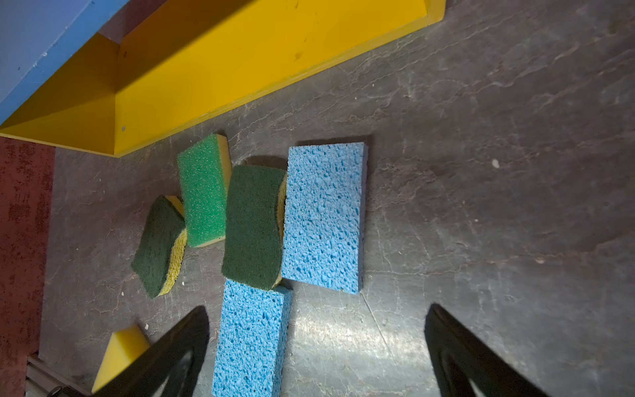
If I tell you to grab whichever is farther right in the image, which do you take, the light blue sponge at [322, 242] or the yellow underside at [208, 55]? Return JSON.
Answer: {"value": "the light blue sponge"}
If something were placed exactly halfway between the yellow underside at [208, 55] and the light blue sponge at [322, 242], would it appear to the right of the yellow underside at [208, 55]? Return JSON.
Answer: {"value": "yes"}
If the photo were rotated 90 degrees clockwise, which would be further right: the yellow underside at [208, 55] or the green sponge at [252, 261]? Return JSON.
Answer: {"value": "the yellow underside"}
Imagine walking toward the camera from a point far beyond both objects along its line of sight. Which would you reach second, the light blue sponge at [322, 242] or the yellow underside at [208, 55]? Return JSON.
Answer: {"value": "the light blue sponge"}
